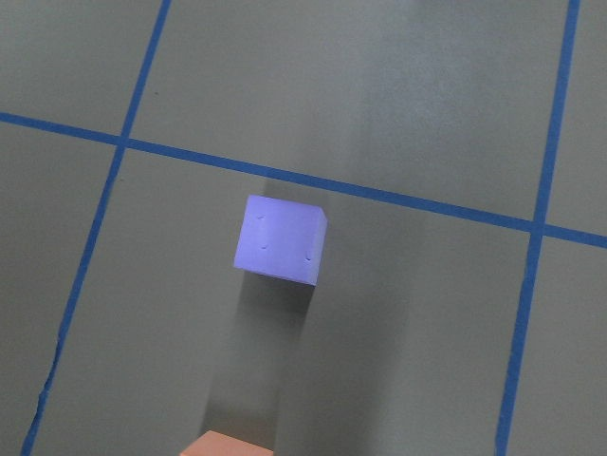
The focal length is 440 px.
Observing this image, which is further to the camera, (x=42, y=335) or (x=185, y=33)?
(x=185, y=33)

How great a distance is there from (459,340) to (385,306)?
6.8 cm

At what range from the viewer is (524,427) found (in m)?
0.36

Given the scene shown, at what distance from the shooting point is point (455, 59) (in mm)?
417

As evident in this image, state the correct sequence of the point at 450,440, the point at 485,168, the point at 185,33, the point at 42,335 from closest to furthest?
the point at 450,440, the point at 485,168, the point at 42,335, the point at 185,33

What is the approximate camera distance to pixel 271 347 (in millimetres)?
394

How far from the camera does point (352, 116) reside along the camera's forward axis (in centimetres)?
42.1

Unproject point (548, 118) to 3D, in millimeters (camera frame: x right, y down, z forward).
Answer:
(222, -98, 397)

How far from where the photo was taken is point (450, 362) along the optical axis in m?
0.37

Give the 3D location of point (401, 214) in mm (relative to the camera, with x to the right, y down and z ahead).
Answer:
(89, -11, 399)

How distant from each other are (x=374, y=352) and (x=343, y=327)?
1.33 inches

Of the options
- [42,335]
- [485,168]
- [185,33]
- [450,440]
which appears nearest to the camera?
[450,440]

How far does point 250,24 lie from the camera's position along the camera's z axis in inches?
17.78

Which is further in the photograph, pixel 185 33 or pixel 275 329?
pixel 185 33

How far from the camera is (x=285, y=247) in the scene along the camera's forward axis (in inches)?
13.62

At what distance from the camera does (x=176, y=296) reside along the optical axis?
41.3 cm

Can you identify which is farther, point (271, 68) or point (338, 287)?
point (271, 68)

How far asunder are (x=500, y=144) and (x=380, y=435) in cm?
27.7

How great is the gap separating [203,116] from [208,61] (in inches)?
2.36

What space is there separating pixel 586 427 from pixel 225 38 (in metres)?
0.48

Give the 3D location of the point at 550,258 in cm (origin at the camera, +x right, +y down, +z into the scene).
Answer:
(21.2, 2.8, 37.6)

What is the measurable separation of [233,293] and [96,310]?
0.449ft

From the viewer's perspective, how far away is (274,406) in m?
0.39
